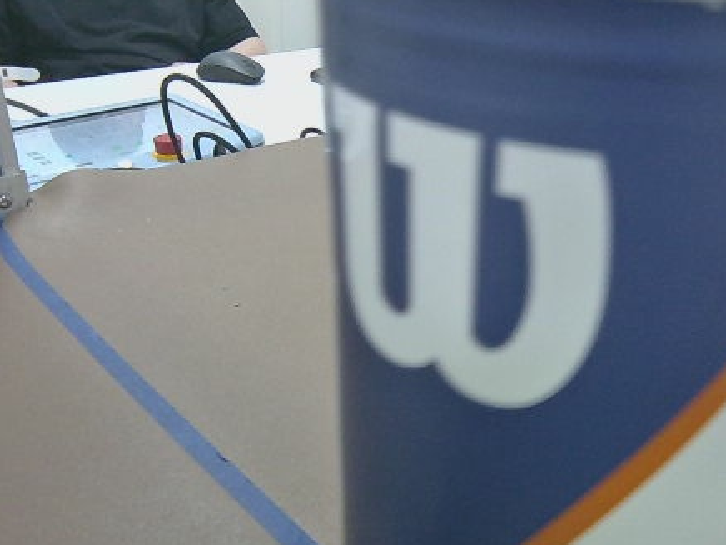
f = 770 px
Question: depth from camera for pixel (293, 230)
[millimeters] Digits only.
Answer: 513

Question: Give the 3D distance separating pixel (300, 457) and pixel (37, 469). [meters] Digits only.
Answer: 0.102

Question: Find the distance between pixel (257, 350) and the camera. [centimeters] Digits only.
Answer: 38.8

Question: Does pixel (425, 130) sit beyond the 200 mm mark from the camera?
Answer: no

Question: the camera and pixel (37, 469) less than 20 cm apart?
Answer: no

